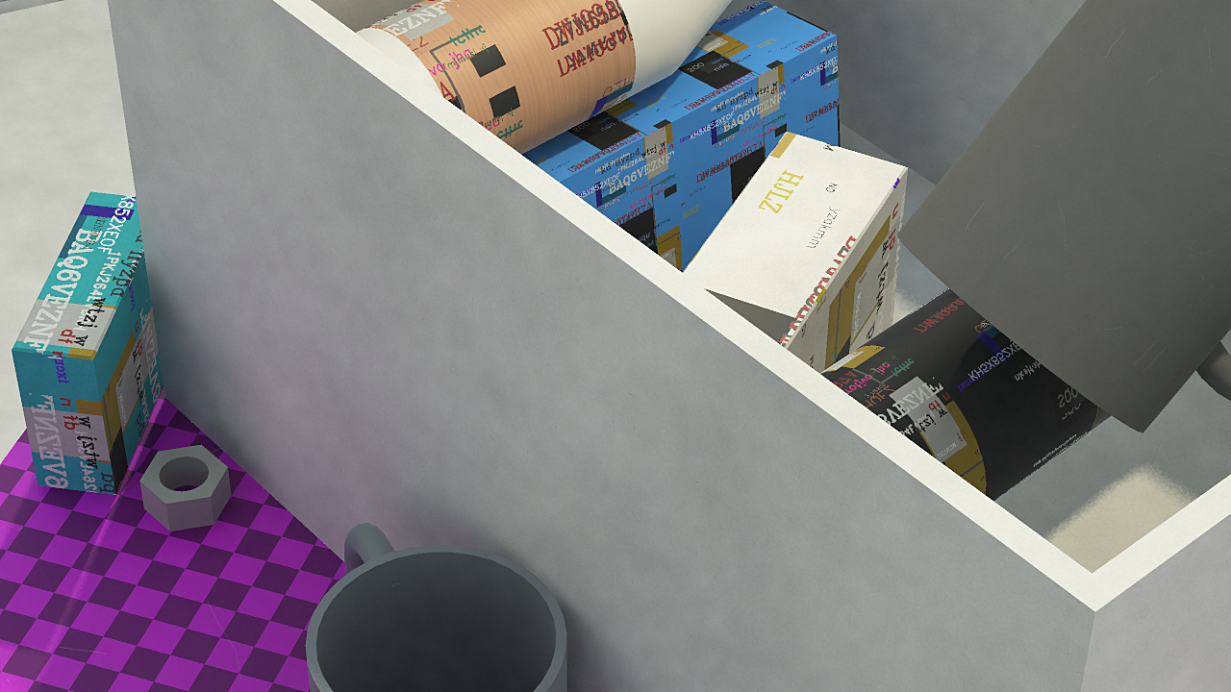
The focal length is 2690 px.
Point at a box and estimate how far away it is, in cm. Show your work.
Position in the image: (90, 353)
Opposite edges: (68, 236), (105, 493)
Apparent size = √((105 − 68)² + (493 − 236)²) = 260 px
Real size ≈ 8.8 cm
Distance = focal length × real size ÷ apparent size = 2690 × 8.8 ÷ 260 = 91.0 cm
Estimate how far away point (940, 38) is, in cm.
100.1
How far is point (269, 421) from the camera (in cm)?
89.2
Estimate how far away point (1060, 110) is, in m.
0.708
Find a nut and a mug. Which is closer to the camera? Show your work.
Nut: pixel (181, 474), depth ≈ 91.8 cm
Mug: pixel (435, 623), depth ≈ 81.4 cm
Compare the depths: 81.4 < 91.8
Closer to the camera: mug
